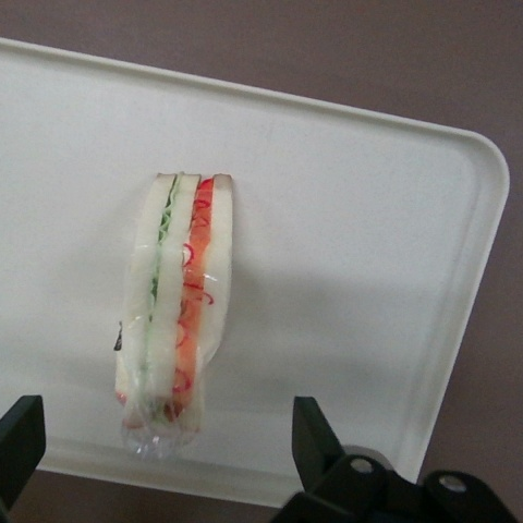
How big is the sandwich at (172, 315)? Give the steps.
True span ≈ 15.2 cm
Endpoints: (151, 449), (196, 174)
Span in the image = √((196 - 151)² + (449 - 174)²) = 279 px
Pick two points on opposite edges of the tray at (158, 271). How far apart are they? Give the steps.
True span ≈ 27.3 cm
Endpoints: (118, 481), (197, 77)
Span in the image = √((197 - 118)² + (481 - 77)²) = 412 px
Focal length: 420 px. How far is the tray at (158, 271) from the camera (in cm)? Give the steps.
Depth = focal length × true span / span in the image = 420 × 27.3 / 412 = 27.8 cm
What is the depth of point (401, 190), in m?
0.260
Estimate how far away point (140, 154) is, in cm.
25.6
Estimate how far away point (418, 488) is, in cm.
10.2
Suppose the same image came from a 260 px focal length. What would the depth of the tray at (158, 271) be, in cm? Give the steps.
Depth = focal length × true span / span in the image = 260 × 27.3 / 412 = 17.2 cm
